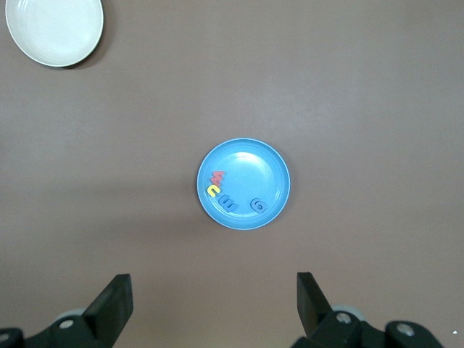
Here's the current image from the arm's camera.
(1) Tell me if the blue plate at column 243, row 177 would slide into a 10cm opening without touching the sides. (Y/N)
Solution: N
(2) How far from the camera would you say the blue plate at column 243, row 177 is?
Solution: 61.2cm
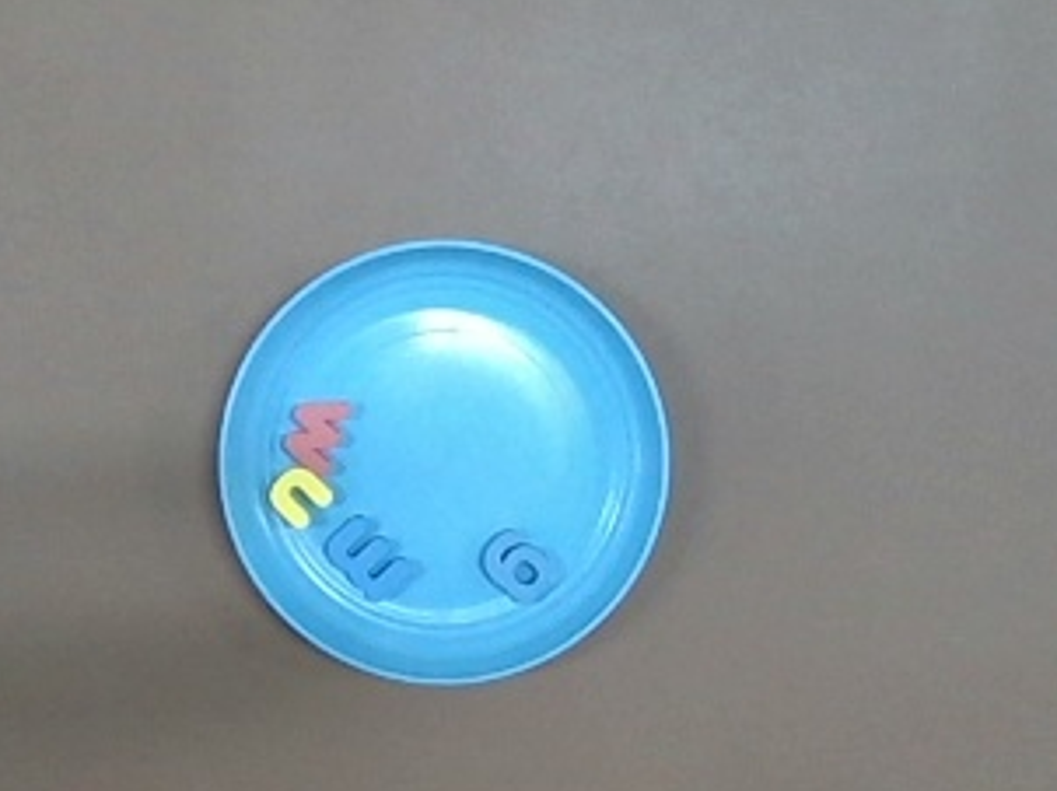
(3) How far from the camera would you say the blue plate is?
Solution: 61.1cm
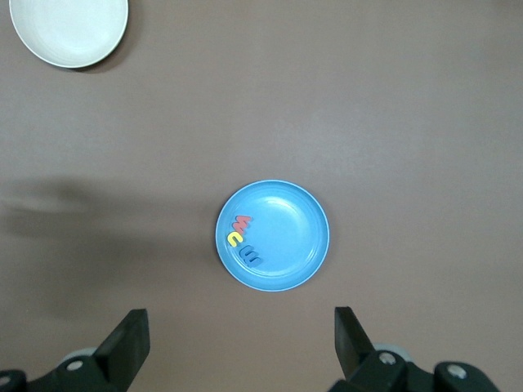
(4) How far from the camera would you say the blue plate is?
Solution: 56.6cm
